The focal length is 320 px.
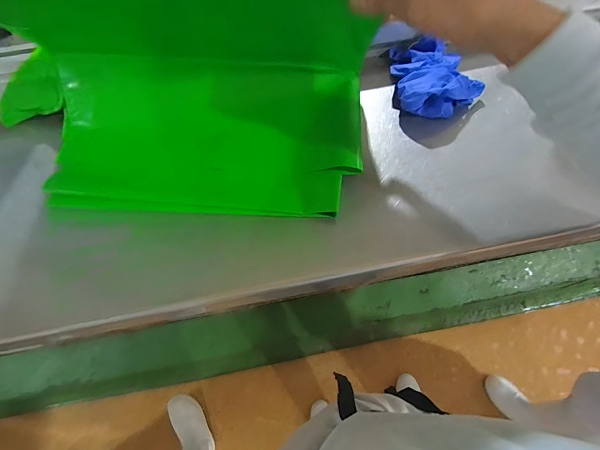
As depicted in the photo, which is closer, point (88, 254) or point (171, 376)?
point (88, 254)

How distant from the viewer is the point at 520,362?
1.248 metres

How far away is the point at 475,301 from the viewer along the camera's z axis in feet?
4.194

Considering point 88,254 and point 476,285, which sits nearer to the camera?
point 88,254

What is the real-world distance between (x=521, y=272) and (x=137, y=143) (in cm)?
141.2

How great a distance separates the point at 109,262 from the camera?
326 millimetres

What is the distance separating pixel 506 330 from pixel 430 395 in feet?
1.384

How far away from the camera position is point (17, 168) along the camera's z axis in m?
0.377

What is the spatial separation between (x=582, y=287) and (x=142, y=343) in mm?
1773

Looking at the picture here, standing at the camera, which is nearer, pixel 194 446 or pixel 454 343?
pixel 194 446

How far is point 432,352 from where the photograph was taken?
1291 mm

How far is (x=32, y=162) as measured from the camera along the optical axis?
379 mm

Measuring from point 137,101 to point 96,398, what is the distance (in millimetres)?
1366

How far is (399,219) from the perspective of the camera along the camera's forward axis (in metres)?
0.324

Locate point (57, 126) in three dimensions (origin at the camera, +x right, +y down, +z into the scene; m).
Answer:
(-0.306, -0.125, 0.403)

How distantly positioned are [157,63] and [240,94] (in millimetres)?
101

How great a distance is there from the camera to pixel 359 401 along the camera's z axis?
43.6cm

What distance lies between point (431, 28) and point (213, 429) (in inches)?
54.68

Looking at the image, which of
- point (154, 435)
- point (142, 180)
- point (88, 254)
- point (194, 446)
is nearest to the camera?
point (88, 254)

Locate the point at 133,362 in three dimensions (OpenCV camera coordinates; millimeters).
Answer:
(-636, 522, 1216)

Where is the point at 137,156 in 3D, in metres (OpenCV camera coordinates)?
(-0.187, -0.079, 0.368)

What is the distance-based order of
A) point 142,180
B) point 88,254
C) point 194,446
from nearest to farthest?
1. point 88,254
2. point 142,180
3. point 194,446

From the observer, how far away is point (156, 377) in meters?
1.278
